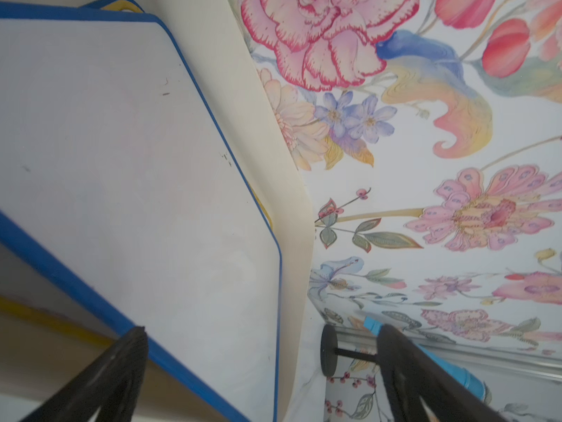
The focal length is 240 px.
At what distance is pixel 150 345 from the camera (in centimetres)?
14.8

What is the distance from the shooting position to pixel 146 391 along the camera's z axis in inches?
5.42

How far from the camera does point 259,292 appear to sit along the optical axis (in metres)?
0.289

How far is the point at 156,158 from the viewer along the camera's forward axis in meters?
0.186

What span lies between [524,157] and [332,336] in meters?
0.537

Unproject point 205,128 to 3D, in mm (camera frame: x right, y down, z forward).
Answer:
(-81, -82, 244)

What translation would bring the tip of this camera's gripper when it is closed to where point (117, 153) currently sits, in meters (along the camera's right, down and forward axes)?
(-0.108, -0.086, 0.061)

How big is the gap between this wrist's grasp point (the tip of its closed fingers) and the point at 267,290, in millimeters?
217

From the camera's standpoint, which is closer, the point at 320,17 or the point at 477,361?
the point at 320,17

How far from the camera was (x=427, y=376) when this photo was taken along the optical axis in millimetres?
72

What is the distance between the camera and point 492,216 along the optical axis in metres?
0.307

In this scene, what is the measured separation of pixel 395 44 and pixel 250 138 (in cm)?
16.0

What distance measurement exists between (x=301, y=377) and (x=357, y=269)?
0.753ft

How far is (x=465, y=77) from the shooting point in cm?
20.5

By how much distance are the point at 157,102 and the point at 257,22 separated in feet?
0.358

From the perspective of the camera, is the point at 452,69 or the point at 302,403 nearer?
the point at 452,69

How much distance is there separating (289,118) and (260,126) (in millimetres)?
34

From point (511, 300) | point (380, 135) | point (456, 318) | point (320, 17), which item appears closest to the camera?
point (320, 17)

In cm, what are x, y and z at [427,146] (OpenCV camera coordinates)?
(15.2, -6.3, 25.7)

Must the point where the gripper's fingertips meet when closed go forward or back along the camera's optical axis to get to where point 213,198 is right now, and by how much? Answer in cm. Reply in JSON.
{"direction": "forward", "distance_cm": 14.8}

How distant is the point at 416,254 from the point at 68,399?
0.430 m

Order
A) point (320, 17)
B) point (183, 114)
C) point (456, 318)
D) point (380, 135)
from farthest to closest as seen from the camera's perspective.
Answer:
point (456, 318), point (380, 135), point (183, 114), point (320, 17)

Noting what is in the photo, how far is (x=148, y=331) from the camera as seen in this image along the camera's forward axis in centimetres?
14.9

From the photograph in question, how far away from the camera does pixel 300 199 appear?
34.8 centimetres

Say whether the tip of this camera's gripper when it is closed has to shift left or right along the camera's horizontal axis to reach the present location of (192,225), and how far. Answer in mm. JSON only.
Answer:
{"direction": "left", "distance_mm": 75}

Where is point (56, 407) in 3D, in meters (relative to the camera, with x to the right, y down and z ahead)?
(-0.056, 0.046, 0.056)

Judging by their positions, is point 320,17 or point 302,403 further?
point 302,403
